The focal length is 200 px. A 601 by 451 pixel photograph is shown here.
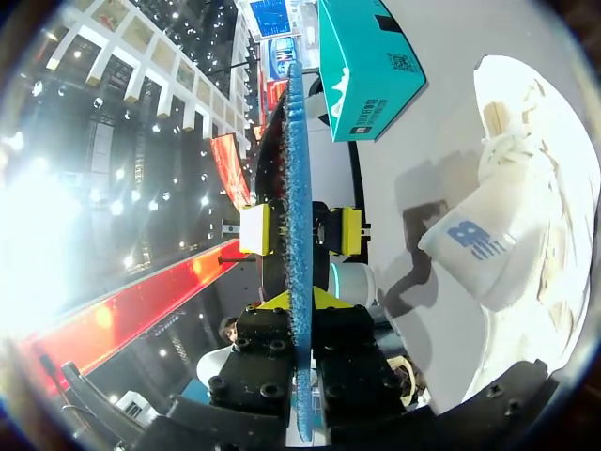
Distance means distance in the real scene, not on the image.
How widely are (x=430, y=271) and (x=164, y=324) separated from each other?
557.1 cm

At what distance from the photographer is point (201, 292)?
16.068ft

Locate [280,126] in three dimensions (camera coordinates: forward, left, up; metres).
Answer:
(2.594, 0.342, 1.263)

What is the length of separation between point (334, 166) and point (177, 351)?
585.4 centimetres

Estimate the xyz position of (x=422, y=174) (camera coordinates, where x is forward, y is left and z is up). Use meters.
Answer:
(0.337, -0.231, 0.082)

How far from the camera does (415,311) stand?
0.387 metres

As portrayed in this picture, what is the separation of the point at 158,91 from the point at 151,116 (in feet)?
2.414

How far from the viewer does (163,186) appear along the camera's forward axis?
400.1cm

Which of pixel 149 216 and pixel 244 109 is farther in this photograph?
pixel 244 109

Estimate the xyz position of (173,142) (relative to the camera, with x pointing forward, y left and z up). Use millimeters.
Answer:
(4166, 3464, 1947)

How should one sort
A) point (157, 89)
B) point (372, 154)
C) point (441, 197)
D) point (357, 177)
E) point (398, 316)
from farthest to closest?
point (157, 89), point (357, 177), point (372, 154), point (398, 316), point (441, 197)

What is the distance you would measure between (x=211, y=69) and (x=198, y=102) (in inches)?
66.59

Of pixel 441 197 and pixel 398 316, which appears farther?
pixel 398 316

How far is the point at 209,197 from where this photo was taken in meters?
5.516

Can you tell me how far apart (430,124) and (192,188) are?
5784 mm

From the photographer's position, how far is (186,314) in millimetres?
4250

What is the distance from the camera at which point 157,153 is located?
3718mm

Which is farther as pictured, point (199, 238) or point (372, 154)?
point (199, 238)

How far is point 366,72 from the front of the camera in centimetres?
24.0

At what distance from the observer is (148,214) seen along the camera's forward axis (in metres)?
3.581

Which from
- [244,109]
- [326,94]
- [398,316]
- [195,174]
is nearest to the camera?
[398,316]

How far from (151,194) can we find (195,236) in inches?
70.42

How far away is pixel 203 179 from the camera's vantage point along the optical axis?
208.23 inches
